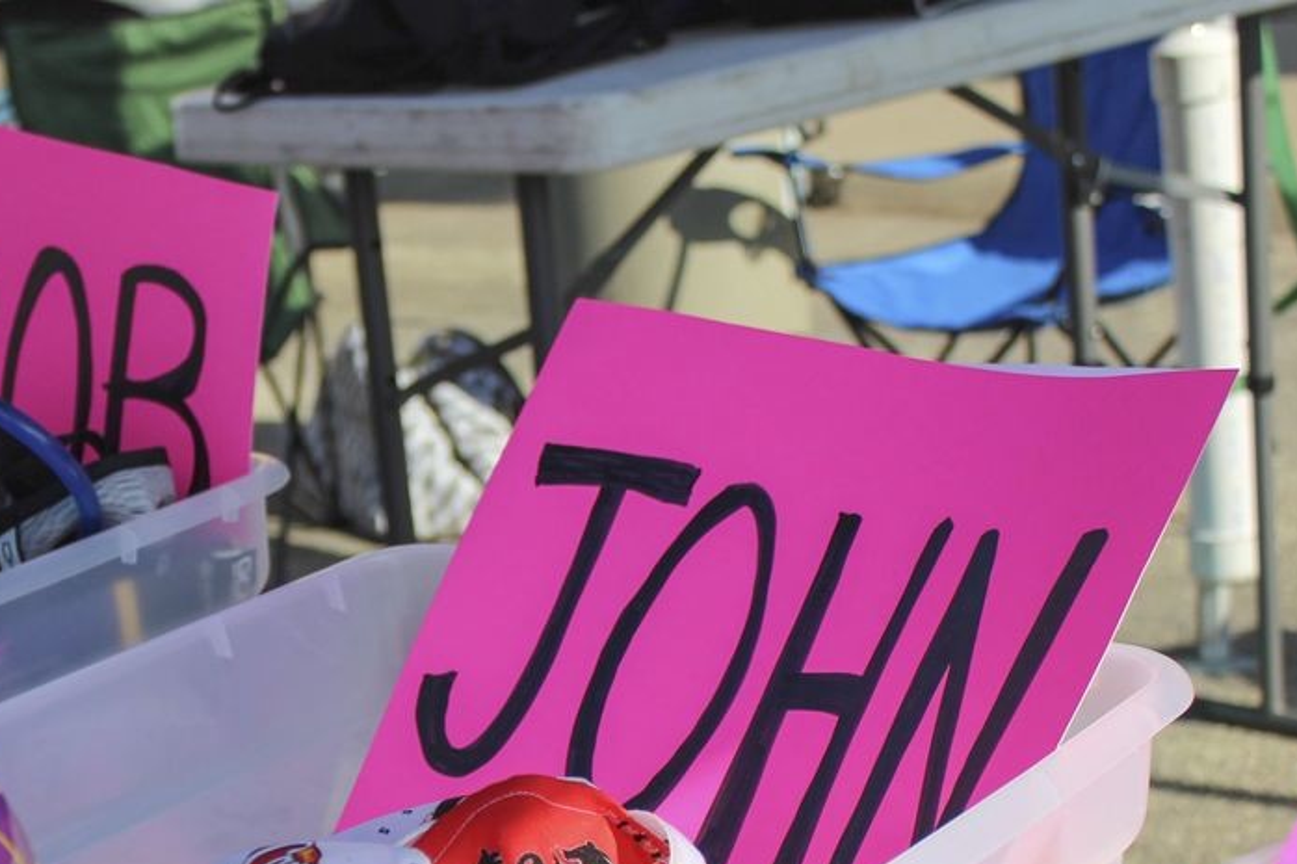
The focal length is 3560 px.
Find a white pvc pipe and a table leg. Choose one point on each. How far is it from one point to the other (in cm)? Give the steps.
White pvc pipe: pixel (1212, 307), depth ≈ 341.0 cm
Table leg: pixel (1260, 404), depth ≈ 324.6 cm
Offset across the image ≈ 10.9 cm
Depth offset = 341.0 - 324.6 = 16.4 cm
Straight-line distance = sqrt(offset across the image^2 + depth offset^2) = sqrt(10.9^2 + 16.4^2) = 19.7 cm
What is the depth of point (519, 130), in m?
2.63
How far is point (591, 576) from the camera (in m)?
1.52
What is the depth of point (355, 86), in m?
2.95
